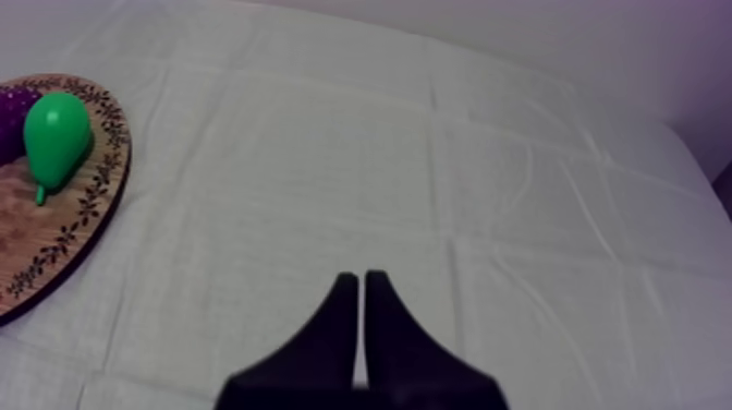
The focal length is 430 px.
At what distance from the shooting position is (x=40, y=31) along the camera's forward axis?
43.4cm

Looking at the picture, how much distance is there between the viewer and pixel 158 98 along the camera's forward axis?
1.294ft

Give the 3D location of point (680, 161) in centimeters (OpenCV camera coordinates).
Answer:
(51.3, -7.6, 58.4)

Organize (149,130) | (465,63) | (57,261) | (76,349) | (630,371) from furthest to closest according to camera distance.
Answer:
(465,63)
(149,130)
(630,371)
(57,261)
(76,349)

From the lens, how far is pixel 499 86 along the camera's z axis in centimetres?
55.8

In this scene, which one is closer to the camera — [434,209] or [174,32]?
[434,209]

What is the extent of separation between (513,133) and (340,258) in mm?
287

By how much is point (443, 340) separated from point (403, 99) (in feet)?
0.955

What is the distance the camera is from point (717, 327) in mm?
354

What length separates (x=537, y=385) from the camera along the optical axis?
278 millimetres

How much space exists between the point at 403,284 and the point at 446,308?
3.7cm

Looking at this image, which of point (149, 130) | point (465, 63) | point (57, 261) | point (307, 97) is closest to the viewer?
point (57, 261)

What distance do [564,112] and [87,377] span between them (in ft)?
2.046

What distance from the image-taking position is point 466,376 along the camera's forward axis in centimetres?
6.1

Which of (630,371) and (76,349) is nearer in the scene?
(76,349)

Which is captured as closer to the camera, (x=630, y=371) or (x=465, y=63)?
(x=630, y=371)

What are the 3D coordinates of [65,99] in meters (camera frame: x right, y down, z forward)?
(-0.263, -0.090, 0.277)

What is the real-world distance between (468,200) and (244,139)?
219mm

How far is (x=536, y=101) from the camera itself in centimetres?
55.8

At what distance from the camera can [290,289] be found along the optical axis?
288 mm

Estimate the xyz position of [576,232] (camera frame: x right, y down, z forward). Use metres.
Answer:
(0.203, 0.027, 0.400)

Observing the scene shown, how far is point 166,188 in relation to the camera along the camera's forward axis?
324 millimetres

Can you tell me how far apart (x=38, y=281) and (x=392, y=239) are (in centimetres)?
28.0
